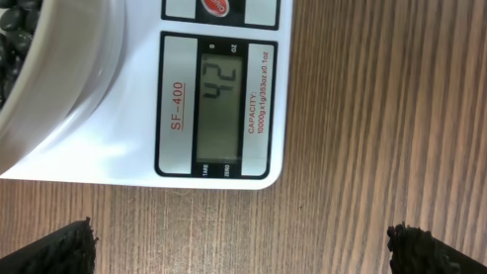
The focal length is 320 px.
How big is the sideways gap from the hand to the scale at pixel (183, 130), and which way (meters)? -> 0.032 to the left
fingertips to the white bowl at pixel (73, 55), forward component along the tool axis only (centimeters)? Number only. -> 1.7
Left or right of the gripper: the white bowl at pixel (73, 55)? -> left
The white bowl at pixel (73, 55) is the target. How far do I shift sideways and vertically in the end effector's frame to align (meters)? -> 0.048 to the left; 0.051 up
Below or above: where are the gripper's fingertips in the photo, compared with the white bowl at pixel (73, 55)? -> below
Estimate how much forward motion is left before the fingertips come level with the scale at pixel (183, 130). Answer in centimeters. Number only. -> 6.6
